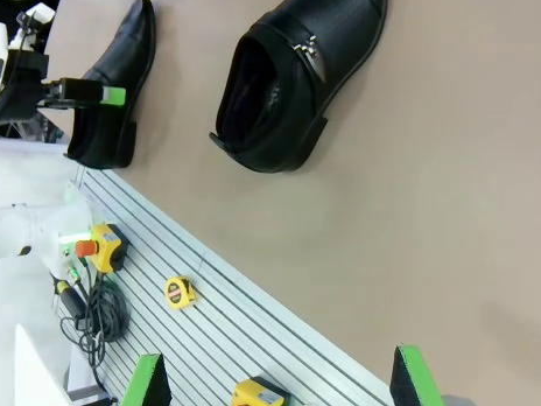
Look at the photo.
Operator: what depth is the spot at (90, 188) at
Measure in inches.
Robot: Maybe 38.7 inches.
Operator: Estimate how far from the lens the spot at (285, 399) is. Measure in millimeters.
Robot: Its depth is about 614 millimeters.
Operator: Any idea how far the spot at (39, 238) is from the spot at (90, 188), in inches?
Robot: 7.5 inches or so.
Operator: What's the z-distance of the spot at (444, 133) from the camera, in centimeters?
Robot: I'd estimate 35.0 centimeters.
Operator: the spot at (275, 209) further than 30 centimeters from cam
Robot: yes
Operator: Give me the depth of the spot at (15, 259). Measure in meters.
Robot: That's 1.887 meters.
